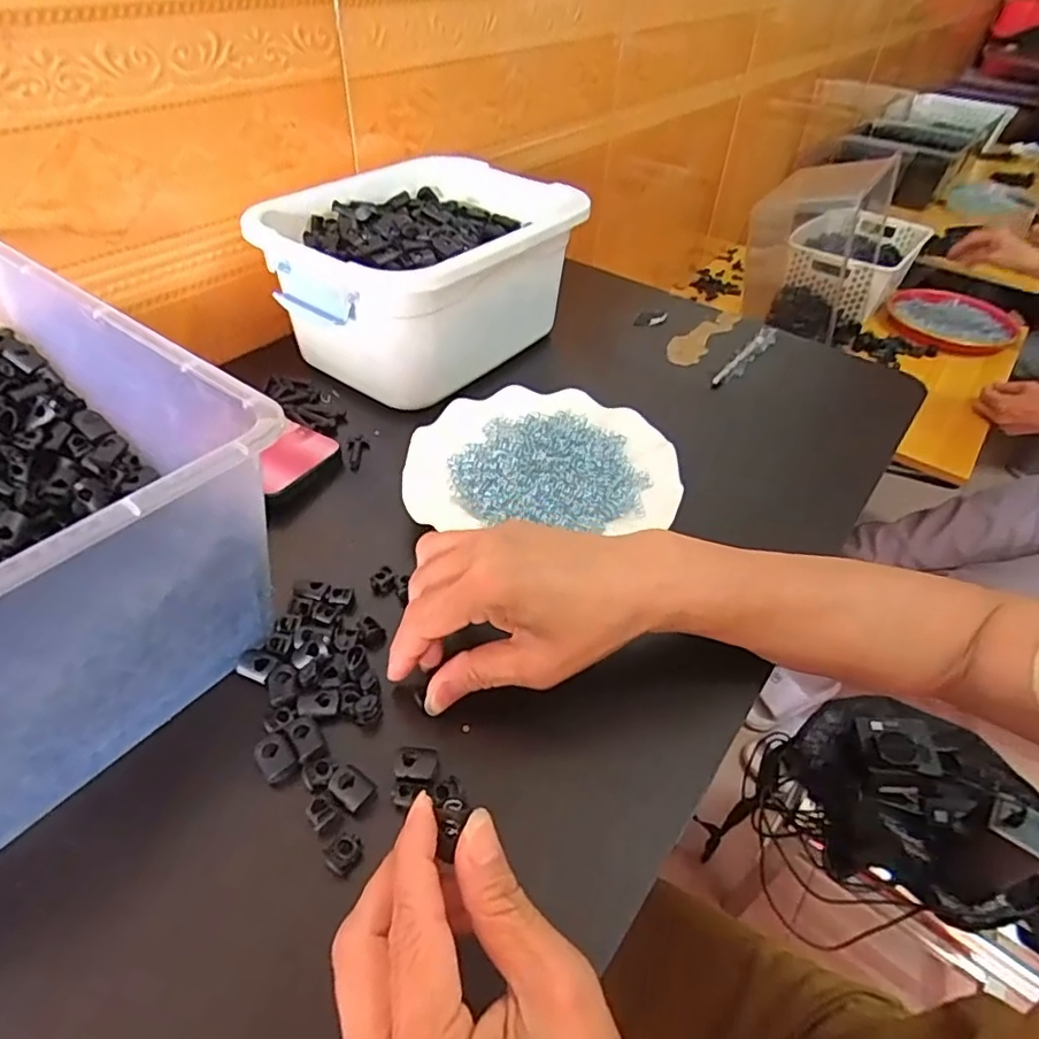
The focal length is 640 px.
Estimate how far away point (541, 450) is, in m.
0.46
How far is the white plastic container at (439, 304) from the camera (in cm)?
55.1
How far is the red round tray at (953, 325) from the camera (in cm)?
114.6
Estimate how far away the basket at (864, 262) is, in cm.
120.5
